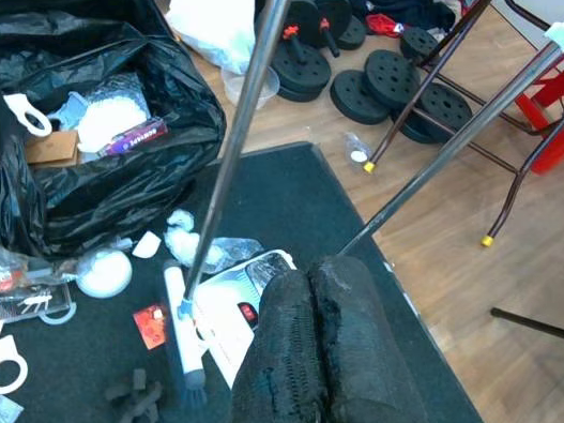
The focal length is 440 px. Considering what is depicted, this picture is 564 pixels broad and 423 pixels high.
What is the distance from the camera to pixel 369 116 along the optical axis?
123.7cm

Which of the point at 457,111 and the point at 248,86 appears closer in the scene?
the point at 248,86

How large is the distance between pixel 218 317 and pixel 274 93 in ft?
2.085

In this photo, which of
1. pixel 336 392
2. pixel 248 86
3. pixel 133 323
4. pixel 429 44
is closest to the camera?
pixel 336 392

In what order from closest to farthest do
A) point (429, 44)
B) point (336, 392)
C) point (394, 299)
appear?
point (336, 392) < point (394, 299) < point (429, 44)

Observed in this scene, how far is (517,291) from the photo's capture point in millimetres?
1155

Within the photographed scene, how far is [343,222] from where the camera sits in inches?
40.93

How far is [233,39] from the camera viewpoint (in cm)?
111.3

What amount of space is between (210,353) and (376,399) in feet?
2.505

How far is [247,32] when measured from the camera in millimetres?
1116

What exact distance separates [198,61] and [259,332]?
116.9 cm

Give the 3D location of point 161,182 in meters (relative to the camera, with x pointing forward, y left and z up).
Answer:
(0.795, 0.220, 0.053)

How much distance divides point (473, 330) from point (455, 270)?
6.13 inches

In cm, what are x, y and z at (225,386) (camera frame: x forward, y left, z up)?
(75.8, 9.8, -30.7)

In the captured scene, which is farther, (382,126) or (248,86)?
(382,126)

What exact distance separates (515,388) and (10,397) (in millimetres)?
1035

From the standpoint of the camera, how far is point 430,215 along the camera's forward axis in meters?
1.177

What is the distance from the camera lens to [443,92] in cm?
130.9

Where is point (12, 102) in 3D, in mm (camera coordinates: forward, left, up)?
(724, 450, 183)

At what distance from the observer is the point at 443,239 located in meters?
1.151

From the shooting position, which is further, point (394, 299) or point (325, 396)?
point (394, 299)

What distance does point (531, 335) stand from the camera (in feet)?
3.600

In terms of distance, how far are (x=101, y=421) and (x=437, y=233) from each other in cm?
89.3
